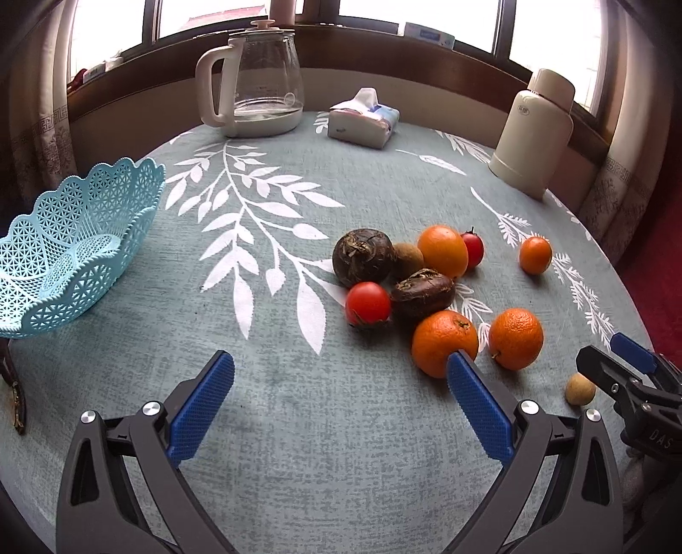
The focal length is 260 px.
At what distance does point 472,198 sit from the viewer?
0.29m

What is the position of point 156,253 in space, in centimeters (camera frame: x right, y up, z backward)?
(-15.0, 2.1, -17.7)

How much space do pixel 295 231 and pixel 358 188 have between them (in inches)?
3.78

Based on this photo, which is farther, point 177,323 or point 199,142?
point 199,142

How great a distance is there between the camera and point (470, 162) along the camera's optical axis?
39.7 cm

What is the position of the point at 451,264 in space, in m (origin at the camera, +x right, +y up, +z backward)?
(0.081, 0.011, -0.176)

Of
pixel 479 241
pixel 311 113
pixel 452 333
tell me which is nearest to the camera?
pixel 452 333

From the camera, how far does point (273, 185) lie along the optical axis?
9.99 inches

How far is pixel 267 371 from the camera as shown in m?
0.13

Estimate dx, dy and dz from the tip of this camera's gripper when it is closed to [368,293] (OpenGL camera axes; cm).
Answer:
(1.7, 2.7, -1.8)

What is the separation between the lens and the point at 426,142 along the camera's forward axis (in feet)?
1.37

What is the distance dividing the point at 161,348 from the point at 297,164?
0.25 metres

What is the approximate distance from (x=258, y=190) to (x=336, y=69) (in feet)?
1.50

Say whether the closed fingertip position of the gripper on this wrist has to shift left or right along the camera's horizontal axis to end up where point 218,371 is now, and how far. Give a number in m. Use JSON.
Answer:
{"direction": "left", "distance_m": 0.049}

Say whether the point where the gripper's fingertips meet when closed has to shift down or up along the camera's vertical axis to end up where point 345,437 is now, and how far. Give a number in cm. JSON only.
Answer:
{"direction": "down", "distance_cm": 4.2}

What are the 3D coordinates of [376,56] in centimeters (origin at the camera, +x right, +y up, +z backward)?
(8.6, 51.2, -43.6)

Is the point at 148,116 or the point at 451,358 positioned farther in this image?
the point at 148,116

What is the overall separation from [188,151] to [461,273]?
376 millimetres

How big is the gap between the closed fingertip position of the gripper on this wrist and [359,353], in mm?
21

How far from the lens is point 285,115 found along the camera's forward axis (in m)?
0.36

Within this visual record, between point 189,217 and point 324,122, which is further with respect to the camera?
point 324,122

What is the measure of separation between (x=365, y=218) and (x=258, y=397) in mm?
174

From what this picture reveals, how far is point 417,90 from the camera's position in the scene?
1.610ft

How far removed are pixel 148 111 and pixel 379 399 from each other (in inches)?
32.78

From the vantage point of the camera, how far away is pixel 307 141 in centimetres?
34.8

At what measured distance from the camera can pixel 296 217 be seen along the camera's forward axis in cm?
22.3

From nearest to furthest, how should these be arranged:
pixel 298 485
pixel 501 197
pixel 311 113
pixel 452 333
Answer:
pixel 298 485 < pixel 452 333 < pixel 501 197 < pixel 311 113
